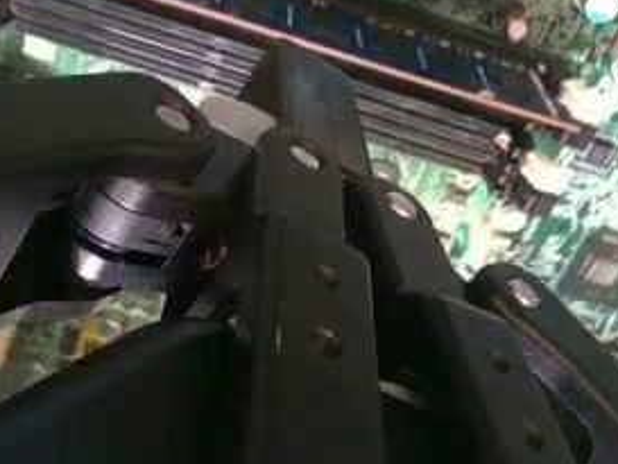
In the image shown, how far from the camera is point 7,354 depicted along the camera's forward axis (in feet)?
0.922

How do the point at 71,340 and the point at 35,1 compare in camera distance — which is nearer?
the point at 35,1

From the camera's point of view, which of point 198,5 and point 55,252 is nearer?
point 55,252

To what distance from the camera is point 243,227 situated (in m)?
0.103

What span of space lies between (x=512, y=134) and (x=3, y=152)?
6.41 inches

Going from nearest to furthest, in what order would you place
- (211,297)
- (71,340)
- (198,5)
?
1. (211,297)
2. (198,5)
3. (71,340)

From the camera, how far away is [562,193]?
0.245m

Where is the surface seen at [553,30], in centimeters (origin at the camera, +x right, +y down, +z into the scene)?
(6.0, -5.0, 21.9)

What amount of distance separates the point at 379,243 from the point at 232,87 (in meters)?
0.117

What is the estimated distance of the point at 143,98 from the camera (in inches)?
4.42

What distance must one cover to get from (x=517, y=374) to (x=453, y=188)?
155mm

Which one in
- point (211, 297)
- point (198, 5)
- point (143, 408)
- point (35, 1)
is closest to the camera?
point (143, 408)

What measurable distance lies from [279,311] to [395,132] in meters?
0.151

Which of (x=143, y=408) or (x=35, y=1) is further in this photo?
(x=35, y=1)

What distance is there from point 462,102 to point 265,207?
0.135 metres

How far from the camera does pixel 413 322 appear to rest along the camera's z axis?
0.100 metres

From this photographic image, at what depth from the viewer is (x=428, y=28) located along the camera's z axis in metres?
0.210

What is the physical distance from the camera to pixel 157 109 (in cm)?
11.2

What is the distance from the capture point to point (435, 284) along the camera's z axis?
0.359 feet

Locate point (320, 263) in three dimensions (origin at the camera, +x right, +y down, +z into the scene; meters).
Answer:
(0.001, 0.003, 0.094)

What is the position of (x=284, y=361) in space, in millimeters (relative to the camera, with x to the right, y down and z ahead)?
(-2, 11, 78)

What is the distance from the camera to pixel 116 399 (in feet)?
0.249

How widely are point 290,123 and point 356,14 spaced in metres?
0.078
